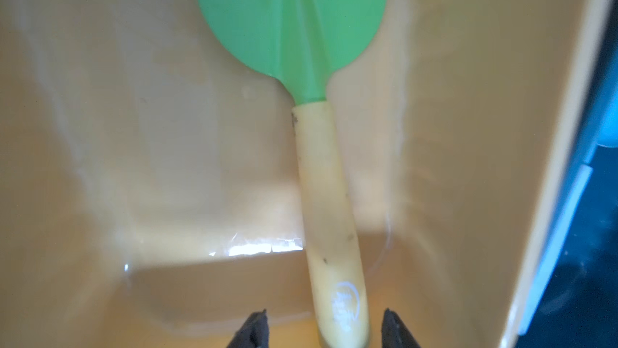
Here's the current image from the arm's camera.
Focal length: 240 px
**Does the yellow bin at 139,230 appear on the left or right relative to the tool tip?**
Left, I think.

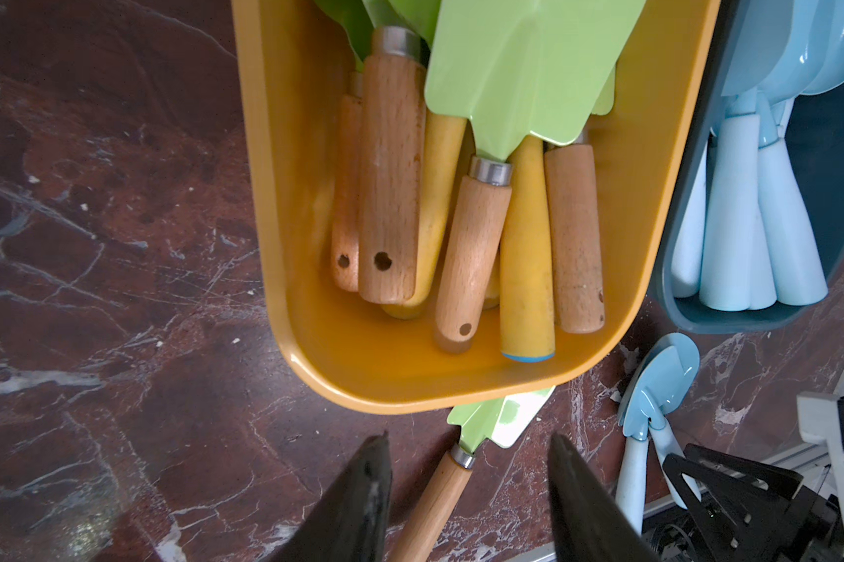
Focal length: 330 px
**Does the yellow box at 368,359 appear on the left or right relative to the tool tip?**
Left, I think.

